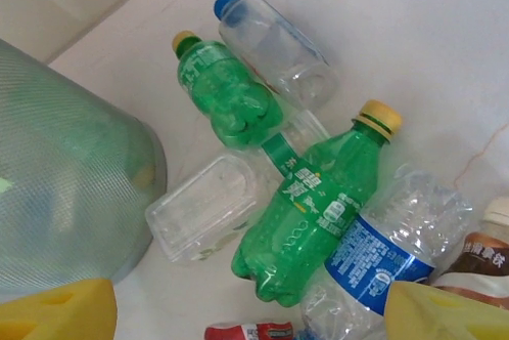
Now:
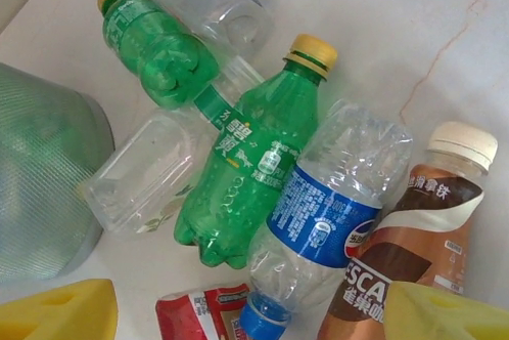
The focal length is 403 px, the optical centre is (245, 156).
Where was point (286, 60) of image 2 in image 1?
[355, 121]
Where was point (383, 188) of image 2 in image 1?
[442, 250]
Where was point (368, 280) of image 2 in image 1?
hidden
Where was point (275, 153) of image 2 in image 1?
[340, 203]
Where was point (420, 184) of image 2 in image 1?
[477, 251]
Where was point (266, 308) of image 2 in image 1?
out of view
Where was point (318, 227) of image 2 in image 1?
[378, 278]
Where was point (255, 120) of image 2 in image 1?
[324, 171]
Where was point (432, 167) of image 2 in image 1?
[488, 236]
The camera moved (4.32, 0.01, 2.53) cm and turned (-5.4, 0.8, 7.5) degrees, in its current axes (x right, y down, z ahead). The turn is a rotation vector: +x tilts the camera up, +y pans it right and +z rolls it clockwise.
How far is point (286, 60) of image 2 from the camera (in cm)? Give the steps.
Match in image 1: (355, 121)
Lens distortion: small
Corrected for the turn = (355, 121) rotated by (5.4, -0.8, -7.5) degrees = (342, 69)
Shift in x = 342 - 286 = 56 px
Pixels from centre = 342 - 245 = 97 px
Depth = (focal length × move right - pixels from centre × move ahead) / shift = (403 × 4.32 - 97 × 2.53) / 56 = (1740.96 - 245.41) / 56 = 1495.55 / 56 = 26.7 cm
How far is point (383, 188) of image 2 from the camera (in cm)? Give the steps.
Match in image 1: (442, 250)
Lens distortion: small
Corrected for the turn = (442, 250) rotated by (5.4, -0.8, -7.5) degrees = (440, 185)
Shift in x = 440 - 383 = 57 px
Pixels from centre = 440 - 245 = 195 px
Depth = (focal length × move right - pixels from centre × move ahead) / shift = (403 × 4.32 - 195 × 2.53) / 57 = (1740.96 - 493.35) / 57 = 1247.61 / 57 = 21.9 cm
